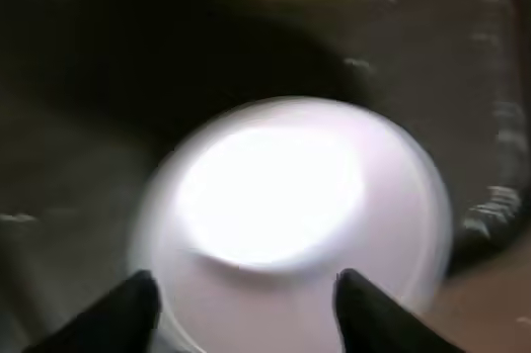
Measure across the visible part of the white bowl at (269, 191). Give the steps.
Real size ≈ 17.1 cm
Edge pixels: (136, 225), (450, 225)
Size in the image = 450 − 136 = 314 px
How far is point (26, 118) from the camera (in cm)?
14.6
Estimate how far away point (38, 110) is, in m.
0.145
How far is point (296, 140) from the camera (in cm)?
15.8
